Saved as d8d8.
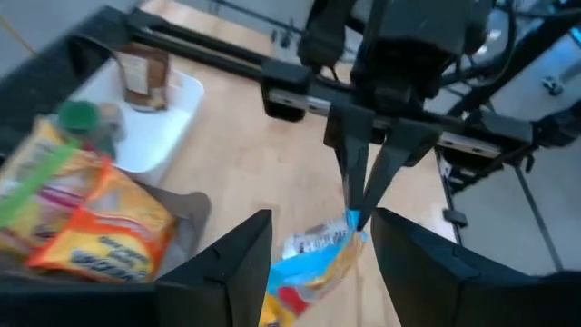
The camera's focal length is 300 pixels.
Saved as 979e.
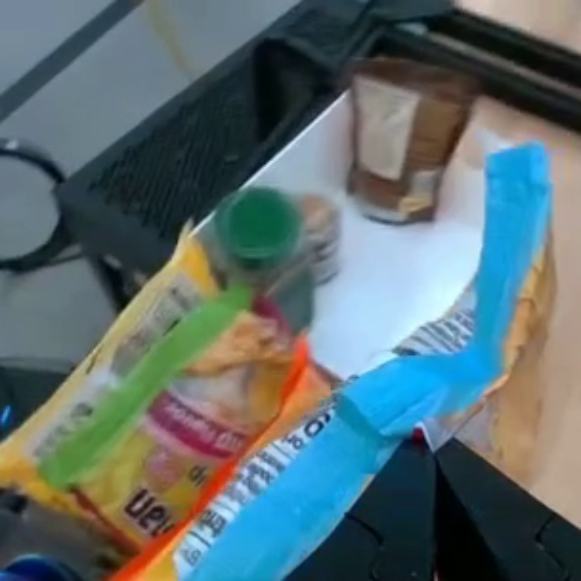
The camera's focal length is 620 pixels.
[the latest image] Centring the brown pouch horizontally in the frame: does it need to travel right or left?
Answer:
Left
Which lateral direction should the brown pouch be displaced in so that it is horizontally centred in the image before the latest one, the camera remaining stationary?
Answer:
Right
